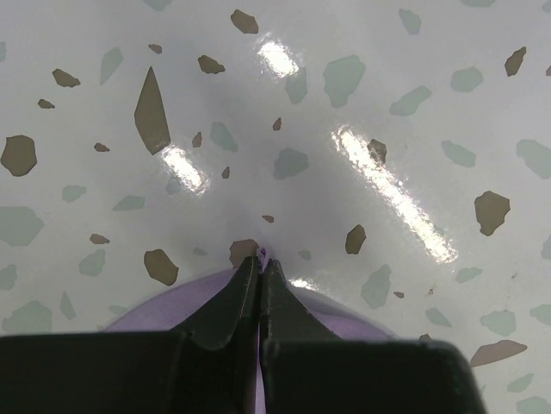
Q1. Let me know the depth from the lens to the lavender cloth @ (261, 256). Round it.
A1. around 15cm

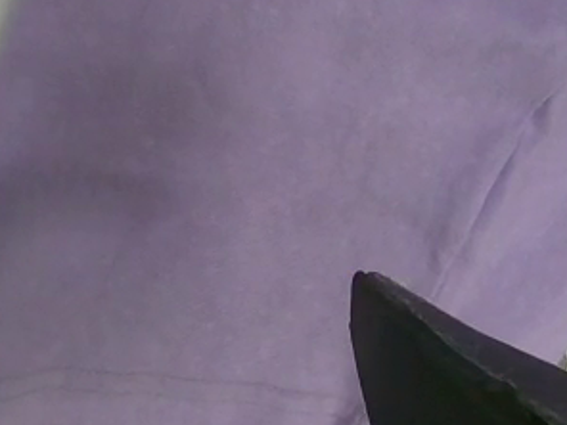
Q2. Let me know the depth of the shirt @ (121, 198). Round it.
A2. around 19cm

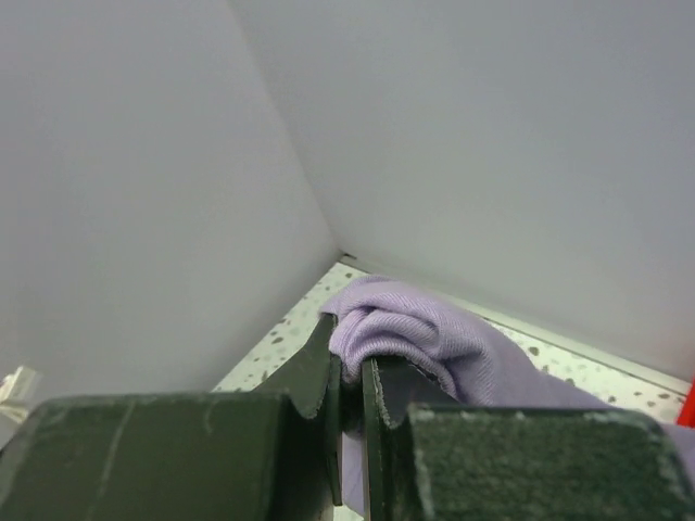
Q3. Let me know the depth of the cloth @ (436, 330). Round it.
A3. around 10cm

